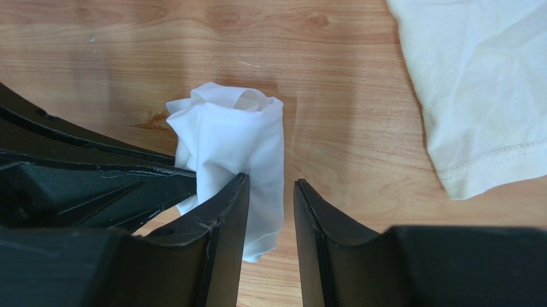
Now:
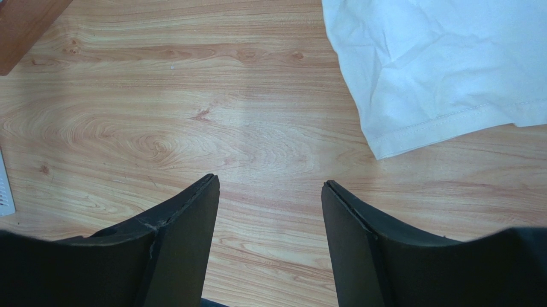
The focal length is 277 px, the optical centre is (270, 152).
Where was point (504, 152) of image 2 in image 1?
out of view
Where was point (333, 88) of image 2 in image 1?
[381, 79]
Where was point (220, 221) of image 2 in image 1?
hidden
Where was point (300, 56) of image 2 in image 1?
[323, 22]
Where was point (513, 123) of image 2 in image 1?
out of view
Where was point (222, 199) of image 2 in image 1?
hidden
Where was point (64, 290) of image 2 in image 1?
on the gripper
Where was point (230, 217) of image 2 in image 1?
hidden
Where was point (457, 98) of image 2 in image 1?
out of view
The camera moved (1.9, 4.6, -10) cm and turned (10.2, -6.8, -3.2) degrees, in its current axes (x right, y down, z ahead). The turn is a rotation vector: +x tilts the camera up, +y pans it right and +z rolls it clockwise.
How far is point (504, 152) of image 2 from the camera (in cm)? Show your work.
Same point in image 1: out of view, so can't triangulate
Depth ≈ 19.8 cm
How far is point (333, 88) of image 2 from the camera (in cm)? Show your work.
Same point in image 1: (381, 79)
Lens distortion: small
Without the rotation = (381, 79) rotated by (-10.2, 6.8, 3.2) degrees = (420, 135)
Parallax in x = 420 − 333 = 87 px
Pixels from centre = 420 − 270 = 150 px
Depth = (focal length × move right − pixels from centre × move ahead) / parallax = (277 × 1.9 − 150 × (-10)) / 87 = (526.3 − (-1500)) / 87 = 2026.3 / 87 = 23.3 cm
